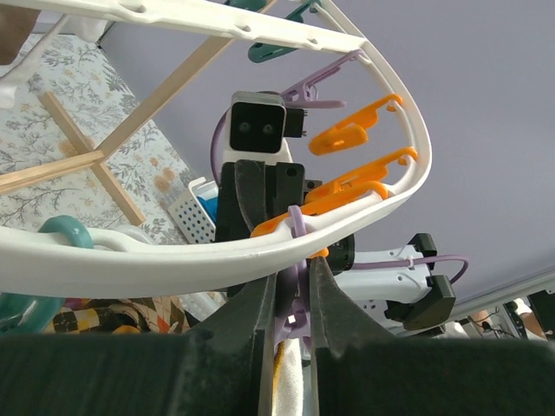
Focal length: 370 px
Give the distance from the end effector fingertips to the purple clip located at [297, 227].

Estimated at 0.024 m.

